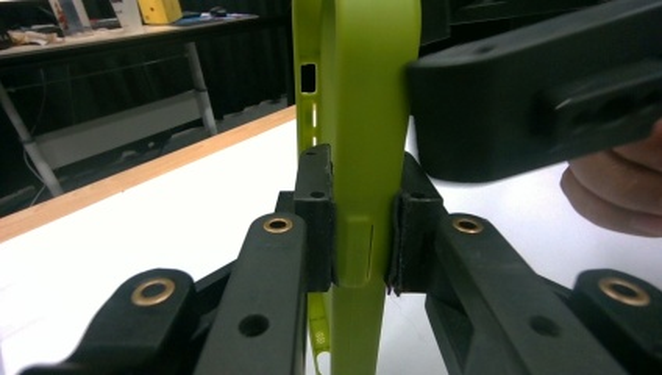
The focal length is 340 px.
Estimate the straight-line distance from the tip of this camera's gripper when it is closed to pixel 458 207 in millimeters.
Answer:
257

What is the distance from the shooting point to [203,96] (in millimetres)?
1706

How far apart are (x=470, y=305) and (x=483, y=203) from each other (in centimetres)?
31.0

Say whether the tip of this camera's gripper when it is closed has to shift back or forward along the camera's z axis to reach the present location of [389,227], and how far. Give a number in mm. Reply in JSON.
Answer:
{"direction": "back", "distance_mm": 24}

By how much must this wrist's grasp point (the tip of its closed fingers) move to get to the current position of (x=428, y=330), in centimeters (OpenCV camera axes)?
(5.6, 9.4, 11.5)

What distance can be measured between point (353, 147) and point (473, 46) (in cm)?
3.1

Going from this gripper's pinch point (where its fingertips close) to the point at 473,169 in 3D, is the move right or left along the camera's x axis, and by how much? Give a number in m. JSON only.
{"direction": "right", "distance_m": 0.017}

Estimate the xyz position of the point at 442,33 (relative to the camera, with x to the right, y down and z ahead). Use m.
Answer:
(0.042, -0.058, 0.126)

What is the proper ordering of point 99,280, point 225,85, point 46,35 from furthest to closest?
1. point 225,85
2. point 46,35
3. point 99,280

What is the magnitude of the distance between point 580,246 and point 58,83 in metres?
1.803

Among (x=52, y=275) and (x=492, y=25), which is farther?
(x=52, y=275)

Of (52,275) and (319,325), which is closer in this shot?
(319,325)

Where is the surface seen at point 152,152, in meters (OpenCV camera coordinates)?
(-1.044, -0.207, 1.970)

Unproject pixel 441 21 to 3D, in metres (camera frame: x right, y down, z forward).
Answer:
(0.041, -0.061, 0.124)

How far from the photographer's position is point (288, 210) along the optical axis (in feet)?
0.305

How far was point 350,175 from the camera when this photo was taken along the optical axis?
81 millimetres

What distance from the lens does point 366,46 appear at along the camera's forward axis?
6.8 centimetres

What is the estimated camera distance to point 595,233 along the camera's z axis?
29.8cm

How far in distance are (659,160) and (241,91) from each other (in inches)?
96.62

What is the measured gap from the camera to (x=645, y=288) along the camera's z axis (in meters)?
0.060

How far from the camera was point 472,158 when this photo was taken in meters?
0.062

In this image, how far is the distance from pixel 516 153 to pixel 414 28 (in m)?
0.031

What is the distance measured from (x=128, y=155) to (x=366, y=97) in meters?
2.209

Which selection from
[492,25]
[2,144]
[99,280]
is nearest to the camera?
[492,25]

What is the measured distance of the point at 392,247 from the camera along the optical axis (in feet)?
0.295

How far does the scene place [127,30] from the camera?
3.678 ft

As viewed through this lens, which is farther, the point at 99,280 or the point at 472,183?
the point at 99,280
